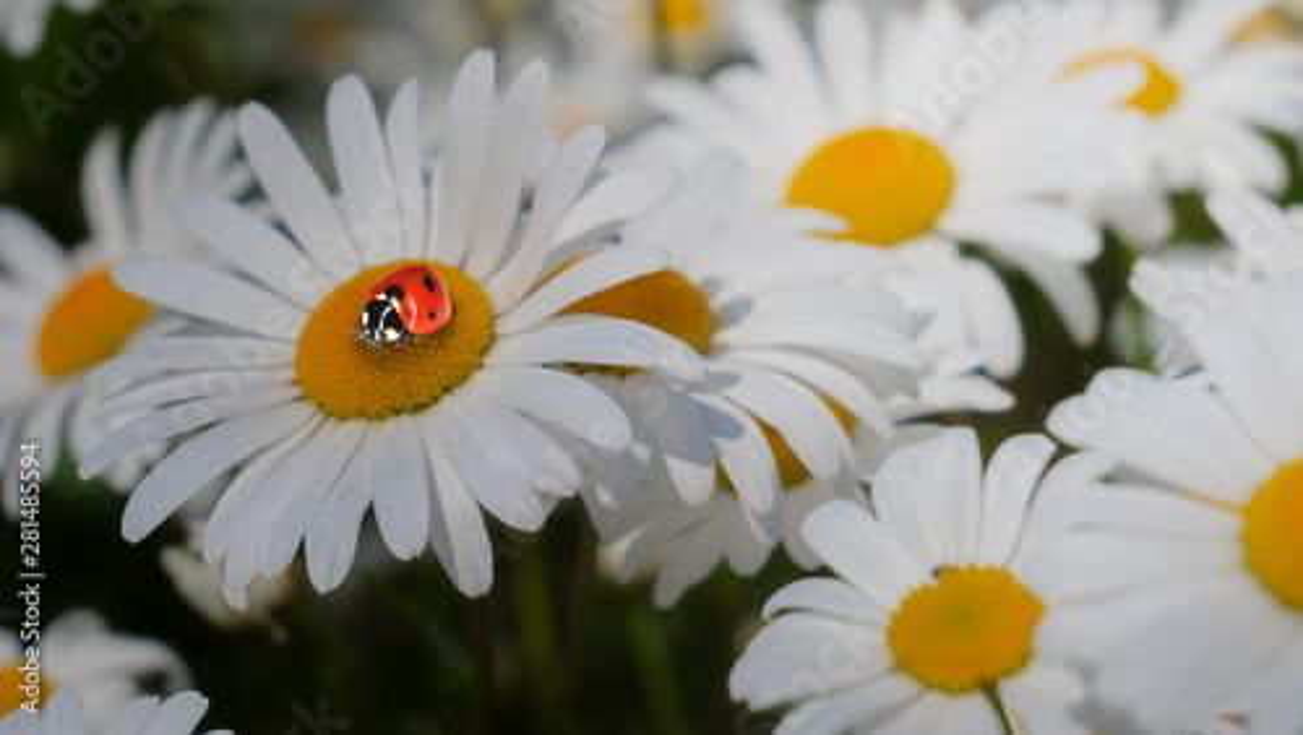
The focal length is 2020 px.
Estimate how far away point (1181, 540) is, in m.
0.141
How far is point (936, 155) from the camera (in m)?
0.208
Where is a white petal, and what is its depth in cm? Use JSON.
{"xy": [598, 347], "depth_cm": 15.5}
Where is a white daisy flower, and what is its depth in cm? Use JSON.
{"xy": [389, 397], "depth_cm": 16.4}
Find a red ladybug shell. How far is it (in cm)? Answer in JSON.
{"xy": [415, 298], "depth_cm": 16.2}
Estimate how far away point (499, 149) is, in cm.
17.1
